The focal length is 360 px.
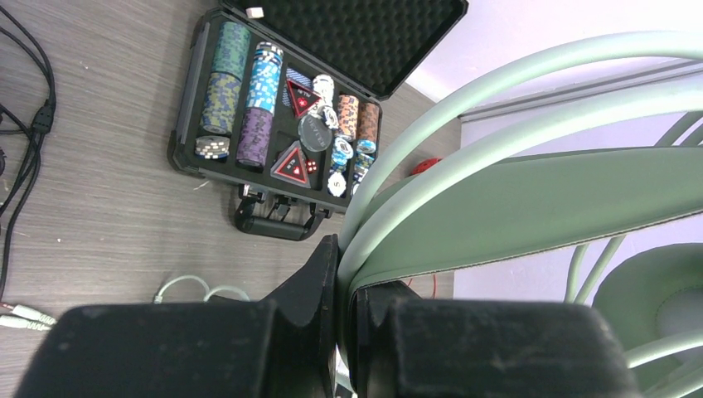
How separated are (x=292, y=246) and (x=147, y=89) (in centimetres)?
29.2

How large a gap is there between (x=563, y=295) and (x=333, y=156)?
24.00 inches

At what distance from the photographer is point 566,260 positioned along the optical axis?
777mm

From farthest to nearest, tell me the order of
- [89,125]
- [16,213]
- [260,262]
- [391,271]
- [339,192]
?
[339,192]
[260,262]
[89,125]
[16,213]
[391,271]

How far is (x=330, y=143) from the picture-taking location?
1.830 feet

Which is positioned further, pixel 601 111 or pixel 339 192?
pixel 339 192

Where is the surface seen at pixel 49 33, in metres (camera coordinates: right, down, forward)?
(-0.312, -0.173, 0.366)

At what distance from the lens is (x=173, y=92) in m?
0.45

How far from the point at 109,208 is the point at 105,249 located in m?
0.04

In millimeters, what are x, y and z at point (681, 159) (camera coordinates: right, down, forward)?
(82, -10, 88)

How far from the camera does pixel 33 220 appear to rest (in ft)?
1.15

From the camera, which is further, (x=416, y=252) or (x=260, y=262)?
(x=260, y=262)

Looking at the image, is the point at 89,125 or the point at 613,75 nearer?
the point at 89,125

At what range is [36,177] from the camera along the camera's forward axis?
349 millimetres

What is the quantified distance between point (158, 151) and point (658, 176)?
1.542 ft

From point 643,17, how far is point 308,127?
600mm

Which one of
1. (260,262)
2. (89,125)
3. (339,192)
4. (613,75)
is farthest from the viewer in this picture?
(613,75)

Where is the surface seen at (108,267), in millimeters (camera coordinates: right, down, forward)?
(-269, 73, 392)

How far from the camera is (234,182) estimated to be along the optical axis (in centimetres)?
45.8

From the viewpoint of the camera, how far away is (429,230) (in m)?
0.10

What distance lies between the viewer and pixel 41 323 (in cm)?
35.1

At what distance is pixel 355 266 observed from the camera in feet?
0.32

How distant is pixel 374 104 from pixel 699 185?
58.5 centimetres
